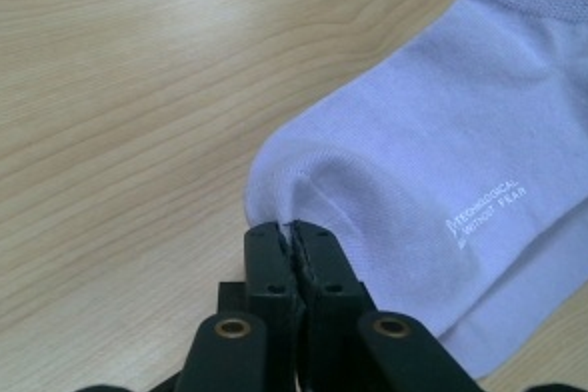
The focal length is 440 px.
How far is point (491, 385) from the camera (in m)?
0.17
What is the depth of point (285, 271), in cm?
8.7
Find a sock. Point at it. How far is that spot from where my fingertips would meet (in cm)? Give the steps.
Where the fingertips would meet: at (277, 263), depth ~ 11.4 cm
Sock: at (463, 147), depth ~ 14.7 cm
Forward = object depth - fingertip depth = 14.7 - 11.4 = 3.3 cm
Right of the fingertips ~ 6.6 cm
Down from the fingertips ~ -3.7 cm
Distance = sqrt(forward**2 + right**2 + down**2) = sqrt(3.3**2 + 6.6**2 + (-3.7)**2) = 8.3 cm
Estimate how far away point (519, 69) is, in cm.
14.6
